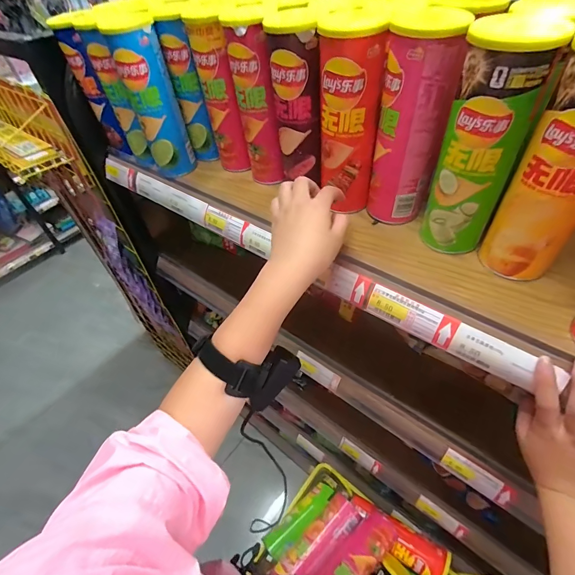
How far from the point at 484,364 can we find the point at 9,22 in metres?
2.063

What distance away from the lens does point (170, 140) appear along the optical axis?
523 millimetres

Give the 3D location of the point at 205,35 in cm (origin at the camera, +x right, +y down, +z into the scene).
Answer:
(-10.2, -31.2, 41.7)

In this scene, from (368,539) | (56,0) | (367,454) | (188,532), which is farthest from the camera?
(56,0)

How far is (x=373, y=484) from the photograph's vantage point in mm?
930

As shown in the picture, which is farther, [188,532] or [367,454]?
[367,454]

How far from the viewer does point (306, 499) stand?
760 mm

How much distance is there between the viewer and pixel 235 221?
1.640 ft

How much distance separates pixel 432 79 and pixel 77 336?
2.032 meters

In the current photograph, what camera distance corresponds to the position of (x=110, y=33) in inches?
16.38

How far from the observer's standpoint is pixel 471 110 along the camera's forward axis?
286mm

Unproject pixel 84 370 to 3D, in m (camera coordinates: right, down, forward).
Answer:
(-1.073, 0.440, 1.802)

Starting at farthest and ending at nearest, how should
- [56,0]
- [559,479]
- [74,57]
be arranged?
1. [56,0]
2. [74,57]
3. [559,479]

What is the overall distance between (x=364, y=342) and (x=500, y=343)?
0.431m

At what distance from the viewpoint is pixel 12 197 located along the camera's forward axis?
180.5 centimetres

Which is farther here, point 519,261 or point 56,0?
point 56,0

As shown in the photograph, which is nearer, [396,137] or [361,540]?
[396,137]

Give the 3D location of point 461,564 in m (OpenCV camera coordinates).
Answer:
(0.408, 0.652, 0.816)

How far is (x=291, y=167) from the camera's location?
46.9 cm

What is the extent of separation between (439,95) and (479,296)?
0.674ft

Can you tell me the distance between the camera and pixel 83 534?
21.3cm

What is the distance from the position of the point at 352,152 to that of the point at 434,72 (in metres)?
0.114

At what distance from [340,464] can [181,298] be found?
65.6cm
